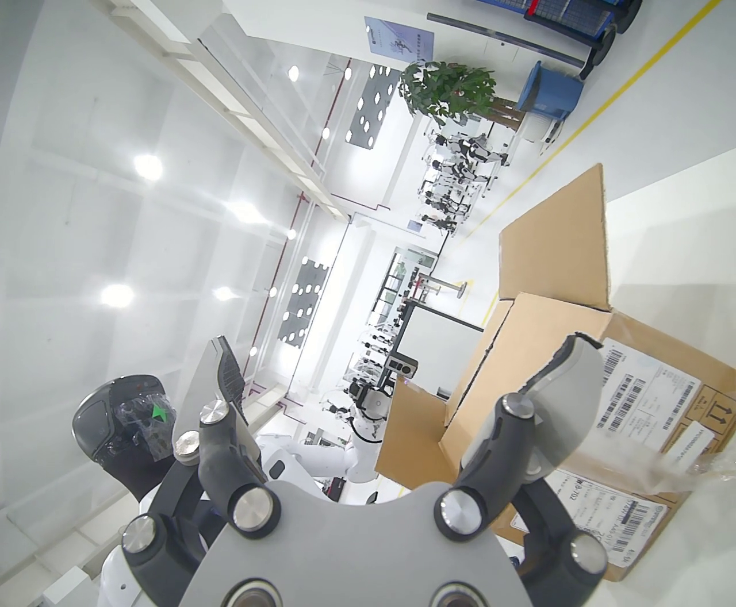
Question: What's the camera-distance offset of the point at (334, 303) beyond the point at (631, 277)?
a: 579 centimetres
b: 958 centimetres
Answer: a

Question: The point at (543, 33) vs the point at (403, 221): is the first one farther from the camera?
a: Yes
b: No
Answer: b

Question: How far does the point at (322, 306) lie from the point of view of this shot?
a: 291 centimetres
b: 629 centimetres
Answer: b

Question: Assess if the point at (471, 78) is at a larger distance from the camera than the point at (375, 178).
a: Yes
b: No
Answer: b

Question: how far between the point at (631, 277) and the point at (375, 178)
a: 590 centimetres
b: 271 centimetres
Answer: a

